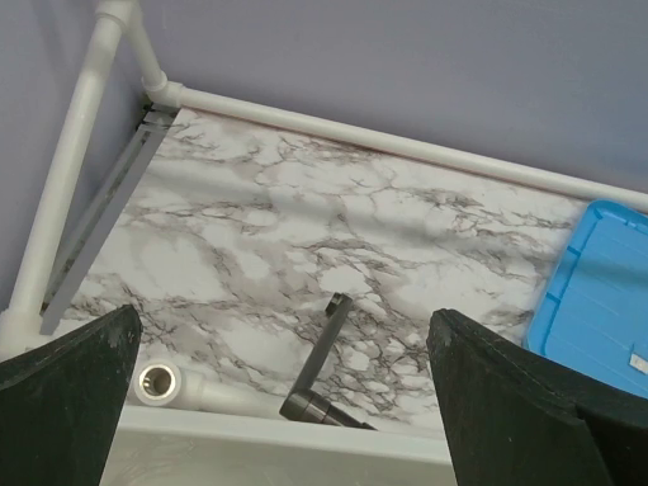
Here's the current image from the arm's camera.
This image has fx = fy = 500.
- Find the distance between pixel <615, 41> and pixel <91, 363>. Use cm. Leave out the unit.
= 63.9
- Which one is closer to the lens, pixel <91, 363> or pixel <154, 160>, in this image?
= pixel <91, 363>
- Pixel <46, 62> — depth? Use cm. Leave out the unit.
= 46.1
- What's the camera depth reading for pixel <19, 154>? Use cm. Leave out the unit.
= 44.8
